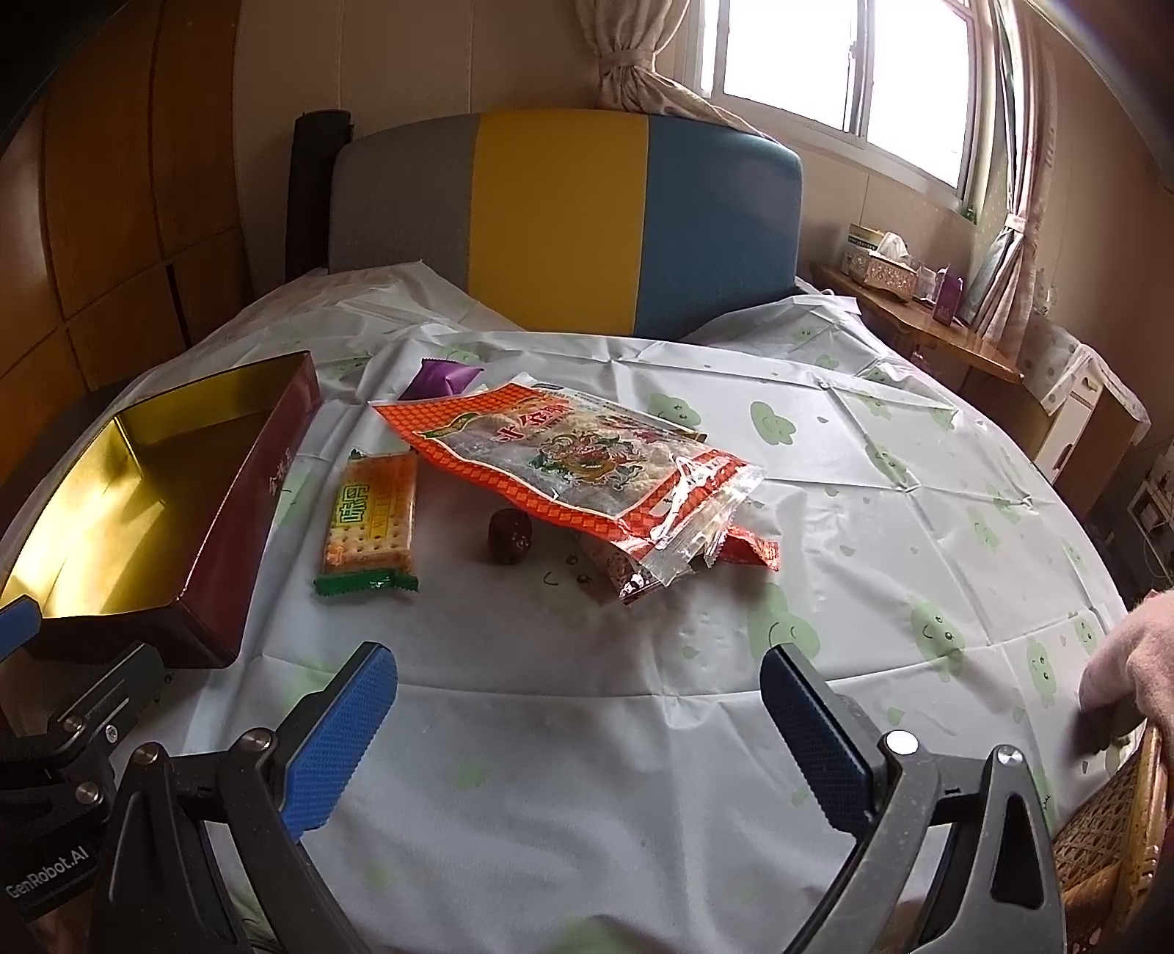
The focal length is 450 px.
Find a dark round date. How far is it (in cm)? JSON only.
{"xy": [508, 538], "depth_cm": 23.2}
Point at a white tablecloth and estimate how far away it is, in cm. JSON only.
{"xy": [844, 514], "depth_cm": 29.5}
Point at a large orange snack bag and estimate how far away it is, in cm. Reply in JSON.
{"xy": [580, 456], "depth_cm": 23.4}
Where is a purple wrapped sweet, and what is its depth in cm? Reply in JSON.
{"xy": [441, 379], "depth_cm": 32.9}
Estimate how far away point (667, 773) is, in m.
0.163
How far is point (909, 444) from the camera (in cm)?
38.2
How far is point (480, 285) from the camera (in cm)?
89.4
